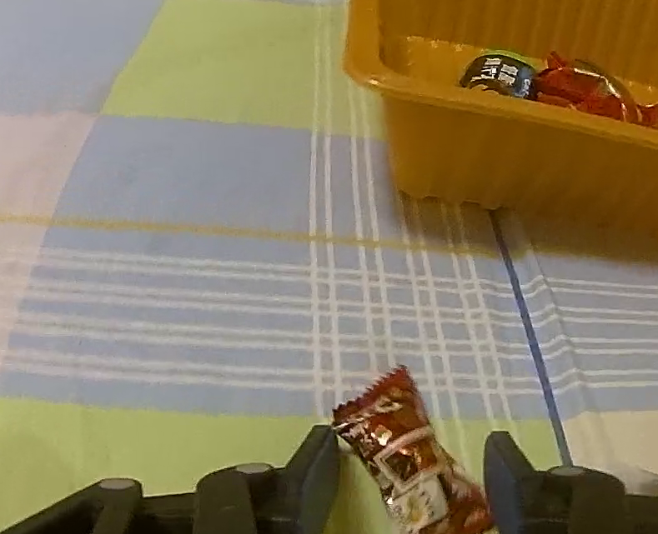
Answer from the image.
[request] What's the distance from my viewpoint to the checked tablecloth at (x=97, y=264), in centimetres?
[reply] 20.7 centimetres.
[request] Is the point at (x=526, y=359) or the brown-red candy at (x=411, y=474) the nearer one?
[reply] The brown-red candy at (x=411, y=474).
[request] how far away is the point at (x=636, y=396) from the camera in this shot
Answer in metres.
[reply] 0.194 metres.
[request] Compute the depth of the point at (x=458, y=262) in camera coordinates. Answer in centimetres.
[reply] 23.1 centimetres.
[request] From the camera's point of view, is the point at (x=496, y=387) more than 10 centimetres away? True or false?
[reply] True.
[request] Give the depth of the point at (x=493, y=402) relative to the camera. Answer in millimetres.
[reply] 189 millimetres.
